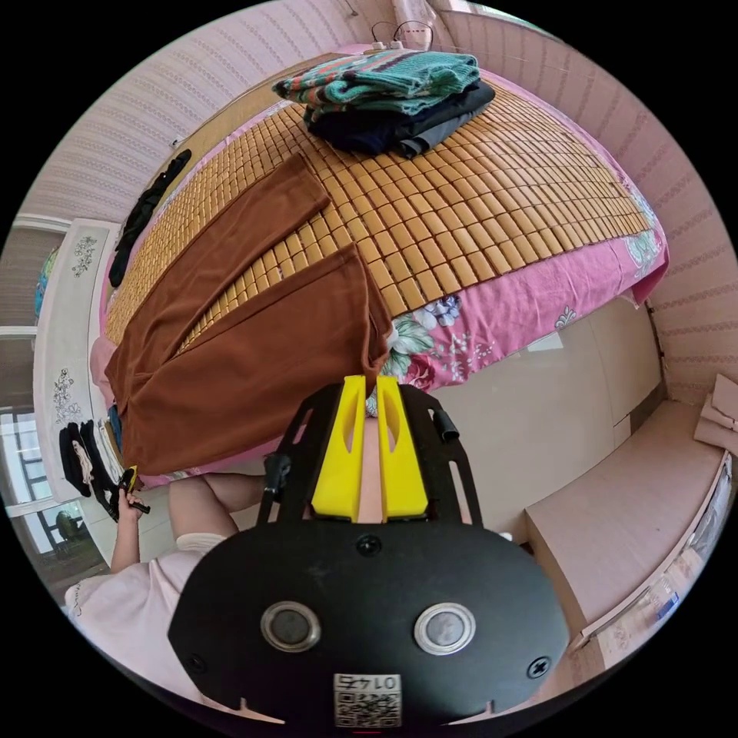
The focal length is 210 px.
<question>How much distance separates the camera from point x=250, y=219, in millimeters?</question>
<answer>I'd say 289 mm.</answer>
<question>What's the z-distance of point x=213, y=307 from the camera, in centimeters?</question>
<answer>I'd estimate 31.4 cm.</answer>
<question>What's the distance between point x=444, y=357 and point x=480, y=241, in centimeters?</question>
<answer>The distance is about 15.2 cm.</answer>
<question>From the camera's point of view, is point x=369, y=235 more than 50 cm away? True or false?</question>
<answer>False.</answer>
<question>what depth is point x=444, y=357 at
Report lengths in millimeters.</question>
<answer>It's about 238 mm away.</answer>
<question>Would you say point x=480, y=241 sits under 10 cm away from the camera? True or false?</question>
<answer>False.</answer>
